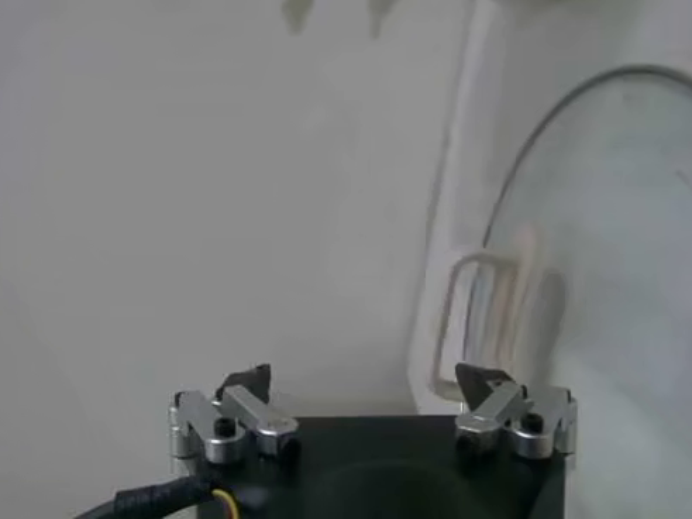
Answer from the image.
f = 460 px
> For pixel (522, 48) and pixel (93, 206), which is farther from the camera? Return JSON.
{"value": "pixel (93, 206)"}
> Quick one: pixel (579, 176) nearer the lens than pixel (109, 336)? Return JSON.
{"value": true}
> Depth estimate for pixel (233, 364), please. (Unit: inches) Return JSON.
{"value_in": 28.0}
> How much distance lies between pixel (109, 336) and pixel (93, 206), point to point? (Unit: inches) Return JSON.
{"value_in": 8.0}
